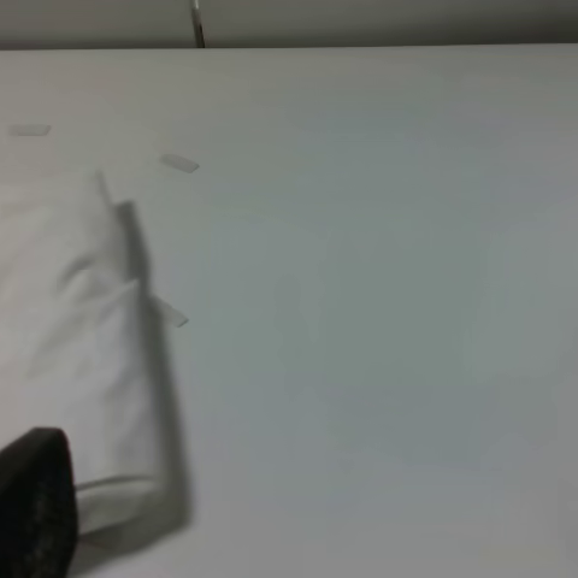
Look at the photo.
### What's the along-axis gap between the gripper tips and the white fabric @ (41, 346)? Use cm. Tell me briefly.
The white fabric: 28 cm.

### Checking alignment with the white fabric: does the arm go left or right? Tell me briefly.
From what I can see, left.

